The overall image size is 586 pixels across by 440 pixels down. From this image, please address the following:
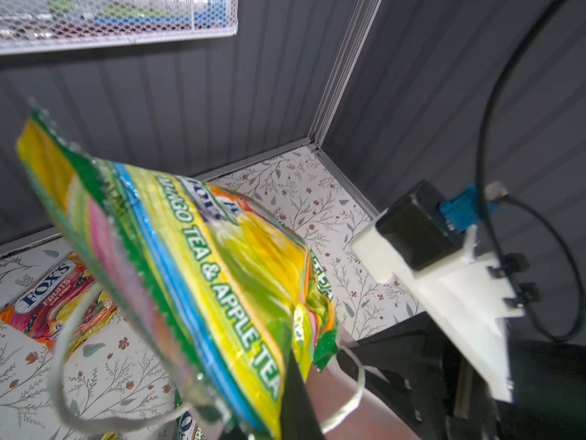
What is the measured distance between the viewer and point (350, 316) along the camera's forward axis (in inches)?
20.58

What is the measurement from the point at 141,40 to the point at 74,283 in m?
0.371

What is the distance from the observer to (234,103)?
53.5 cm

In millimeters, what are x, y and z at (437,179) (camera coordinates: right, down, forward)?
(323, -85, 593)

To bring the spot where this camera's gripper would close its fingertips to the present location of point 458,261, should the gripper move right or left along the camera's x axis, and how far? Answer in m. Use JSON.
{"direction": "right", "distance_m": 0.080}

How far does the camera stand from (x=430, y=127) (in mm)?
561

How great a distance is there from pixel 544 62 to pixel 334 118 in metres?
0.423

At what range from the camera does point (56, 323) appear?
0.343 meters

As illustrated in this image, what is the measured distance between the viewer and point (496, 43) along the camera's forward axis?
43.9cm

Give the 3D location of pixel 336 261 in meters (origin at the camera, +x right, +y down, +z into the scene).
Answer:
(0.096, 0.090, 0.580)

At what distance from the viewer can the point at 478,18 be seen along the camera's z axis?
1.456ft

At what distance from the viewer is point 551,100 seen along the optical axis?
422 mm

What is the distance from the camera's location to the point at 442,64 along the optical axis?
0.504m

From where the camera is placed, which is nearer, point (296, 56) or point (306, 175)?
point (296, 56)

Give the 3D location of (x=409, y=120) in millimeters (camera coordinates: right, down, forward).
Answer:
(260, -211, 589)

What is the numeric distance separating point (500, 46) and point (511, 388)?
523 mm

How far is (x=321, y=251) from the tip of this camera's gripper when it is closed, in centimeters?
49.4

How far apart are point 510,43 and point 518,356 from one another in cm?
50.1

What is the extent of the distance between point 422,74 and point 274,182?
1.256 feet

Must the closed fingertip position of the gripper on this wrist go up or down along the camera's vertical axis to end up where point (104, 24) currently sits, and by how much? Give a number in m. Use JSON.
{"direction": "up", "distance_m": 0.232}

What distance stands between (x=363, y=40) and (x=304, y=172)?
31.5cm

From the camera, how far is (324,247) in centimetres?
59.2

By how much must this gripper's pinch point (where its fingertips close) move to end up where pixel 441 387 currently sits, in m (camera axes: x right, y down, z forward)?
(0.084, 0.029, 0.038)

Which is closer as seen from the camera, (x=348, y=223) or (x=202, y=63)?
(x=202, y=63)

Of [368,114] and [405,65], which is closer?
[405,65]

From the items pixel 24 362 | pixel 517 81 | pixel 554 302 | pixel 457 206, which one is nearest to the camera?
pixel 457 206

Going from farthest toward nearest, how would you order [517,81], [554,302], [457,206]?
[554,302], [517,81], [457,206]
